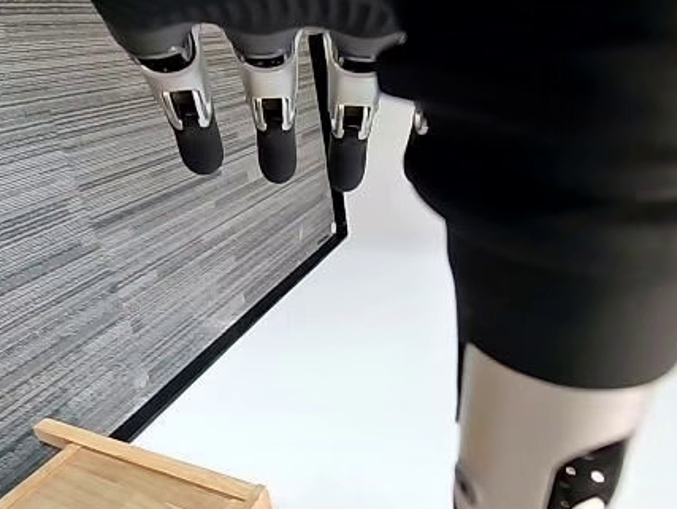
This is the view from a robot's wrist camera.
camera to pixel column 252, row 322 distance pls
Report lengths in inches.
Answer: 38
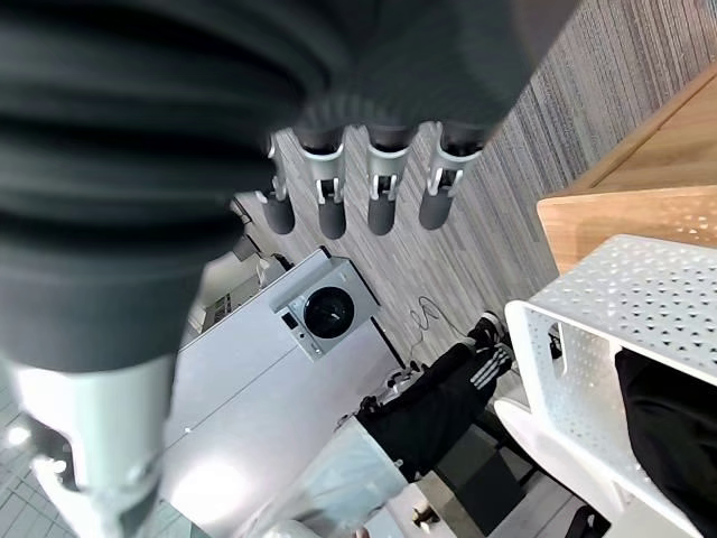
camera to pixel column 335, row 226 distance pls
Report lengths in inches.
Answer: 7
